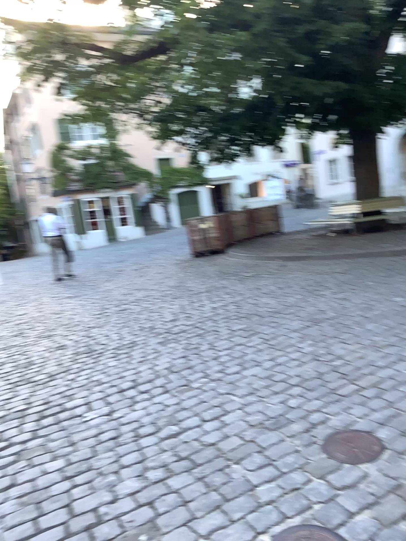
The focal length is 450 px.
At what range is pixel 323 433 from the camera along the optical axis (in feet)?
7.92

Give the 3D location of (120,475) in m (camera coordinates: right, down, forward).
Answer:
(-0.42, 1.09, 2.30)

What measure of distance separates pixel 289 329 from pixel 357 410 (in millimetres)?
1672

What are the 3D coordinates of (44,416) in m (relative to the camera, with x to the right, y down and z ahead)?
(-1.10, 1.06, 3.12)

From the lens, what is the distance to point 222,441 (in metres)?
2.47

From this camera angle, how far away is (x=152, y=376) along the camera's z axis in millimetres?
3584

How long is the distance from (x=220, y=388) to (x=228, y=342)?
100 centimetres

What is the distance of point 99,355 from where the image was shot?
4316 millimetres

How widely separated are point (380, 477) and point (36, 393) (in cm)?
263

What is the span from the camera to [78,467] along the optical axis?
2436 millimetres

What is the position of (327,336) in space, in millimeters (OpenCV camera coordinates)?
(1113, 633, 3963)

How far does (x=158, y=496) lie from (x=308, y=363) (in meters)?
1.69

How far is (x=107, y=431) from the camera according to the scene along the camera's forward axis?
9.15ft

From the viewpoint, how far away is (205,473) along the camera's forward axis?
220cm

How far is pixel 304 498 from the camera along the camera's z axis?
6.31 ft

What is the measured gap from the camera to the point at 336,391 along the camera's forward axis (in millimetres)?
2891
